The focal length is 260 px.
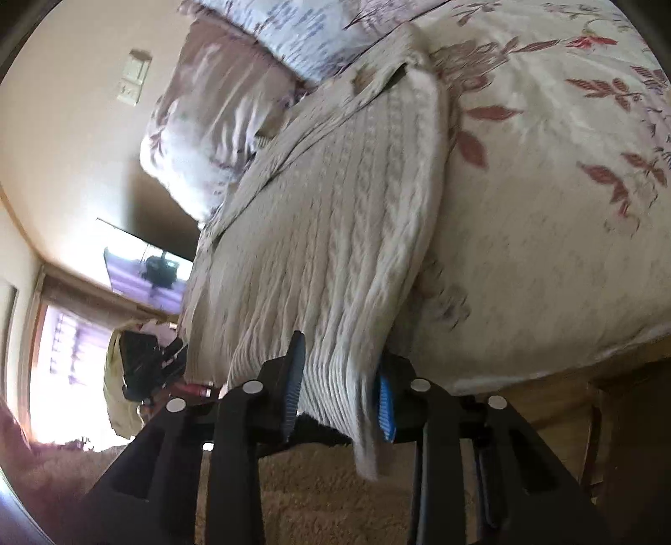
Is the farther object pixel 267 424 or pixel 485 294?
pixel 485 294

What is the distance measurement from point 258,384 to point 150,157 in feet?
2.409

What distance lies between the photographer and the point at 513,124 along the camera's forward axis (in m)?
0.098

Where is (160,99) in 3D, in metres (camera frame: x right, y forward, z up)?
(-0.390, 0.381, 0.390)

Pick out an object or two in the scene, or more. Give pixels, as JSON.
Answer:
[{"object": "wall-mounted TV", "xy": [147, 260]}, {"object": "shaggy beige rug", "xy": [319, 495]}]

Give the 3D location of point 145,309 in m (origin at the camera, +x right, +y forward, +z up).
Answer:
(-1.712, 1.866, -0.323)

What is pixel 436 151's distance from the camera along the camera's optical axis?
0.129 meters

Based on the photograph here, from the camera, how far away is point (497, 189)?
0.100 m

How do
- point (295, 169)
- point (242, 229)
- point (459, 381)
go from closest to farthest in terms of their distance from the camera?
point (459, 381) → point (295, 169) → point (242, 229)

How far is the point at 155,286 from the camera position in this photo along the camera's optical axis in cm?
273.0

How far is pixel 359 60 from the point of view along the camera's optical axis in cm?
31.5

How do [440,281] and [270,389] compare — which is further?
[440,281]

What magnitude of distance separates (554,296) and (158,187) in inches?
43.13

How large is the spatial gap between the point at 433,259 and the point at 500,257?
0.035 m

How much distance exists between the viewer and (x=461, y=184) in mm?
117

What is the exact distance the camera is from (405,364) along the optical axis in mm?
93

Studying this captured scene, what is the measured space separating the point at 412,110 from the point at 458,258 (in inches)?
5.10

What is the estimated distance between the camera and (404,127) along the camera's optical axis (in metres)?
0.163
